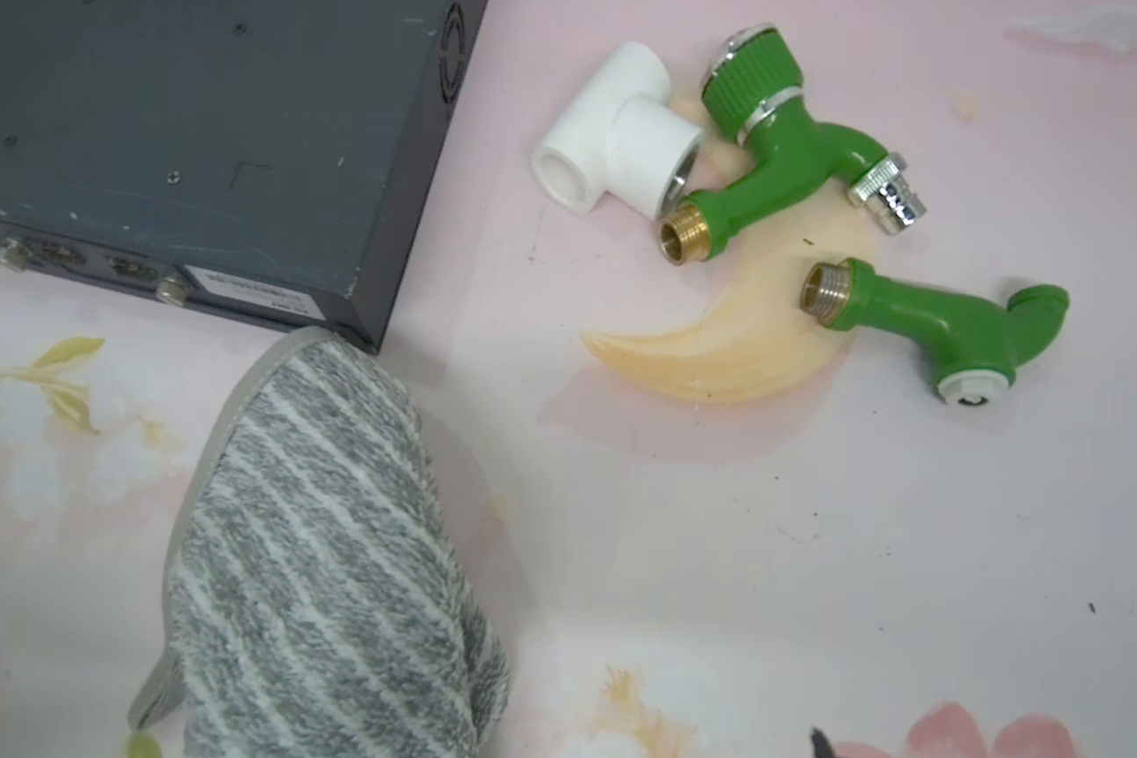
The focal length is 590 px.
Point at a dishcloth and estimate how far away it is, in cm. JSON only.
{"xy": [330, 584], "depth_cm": 18.0}
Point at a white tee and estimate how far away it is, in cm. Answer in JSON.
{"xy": [614, 147], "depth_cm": 24.6}
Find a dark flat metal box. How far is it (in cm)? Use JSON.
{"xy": [55, 126], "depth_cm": 23.7}
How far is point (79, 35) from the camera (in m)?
0.249
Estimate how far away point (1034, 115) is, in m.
0.290
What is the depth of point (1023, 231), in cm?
27.5
